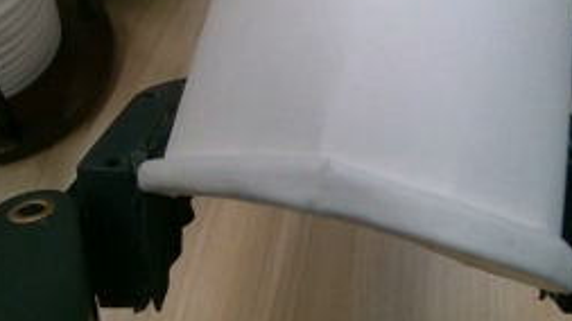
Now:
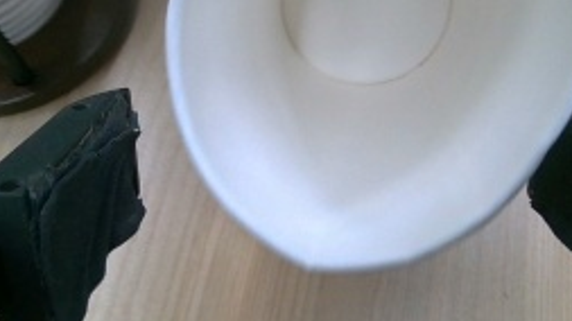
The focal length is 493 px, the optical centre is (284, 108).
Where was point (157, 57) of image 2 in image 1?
hidden
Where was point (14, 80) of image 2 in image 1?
[2, 131]
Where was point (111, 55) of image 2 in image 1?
[94, 113]
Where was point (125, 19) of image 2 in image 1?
[109, 80]
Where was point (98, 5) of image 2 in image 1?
[84, 66]
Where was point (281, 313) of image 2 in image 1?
out of view
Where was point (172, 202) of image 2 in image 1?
hidden
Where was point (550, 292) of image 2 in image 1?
out of view
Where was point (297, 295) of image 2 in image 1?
out of view
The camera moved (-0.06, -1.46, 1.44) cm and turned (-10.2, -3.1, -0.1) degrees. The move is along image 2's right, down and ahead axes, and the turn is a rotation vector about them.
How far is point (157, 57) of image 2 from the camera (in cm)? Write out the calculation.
Match in image 1: hidden, so can't triangulate
Depth ~ 20.4 cm
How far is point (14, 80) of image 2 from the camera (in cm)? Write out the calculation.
Match in image 1: (2, 131)
Lens distortion: small
Without the rotation = (2, 131) rotated by (10.2, 3.1, 0.1) degrees = (34, 43)
Shift in y = 43 - 80 = -37 px
Pixels from centre = 43 - 108 = -65 px
Depth = (focal length * move down - pixels from centre * move ahead) / shift = (493 * (-1.46) - (-65) * 1.44) / (-37) = (-719.78 - (-93.6)) / (-37) = -626.18 / (-37) = 16.9 cm
